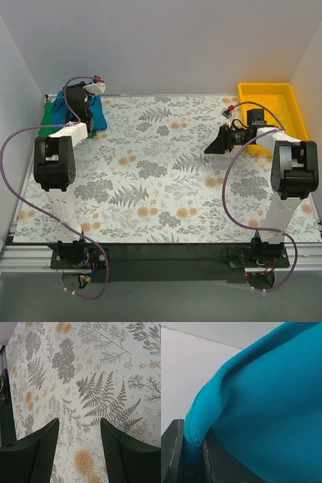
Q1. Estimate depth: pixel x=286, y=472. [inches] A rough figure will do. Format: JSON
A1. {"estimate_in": 7}

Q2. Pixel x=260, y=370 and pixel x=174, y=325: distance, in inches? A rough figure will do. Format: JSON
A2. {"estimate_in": 10}

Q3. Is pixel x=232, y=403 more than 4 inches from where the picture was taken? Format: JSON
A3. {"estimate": true}

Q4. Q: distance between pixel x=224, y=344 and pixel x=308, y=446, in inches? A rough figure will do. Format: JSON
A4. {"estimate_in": 11}

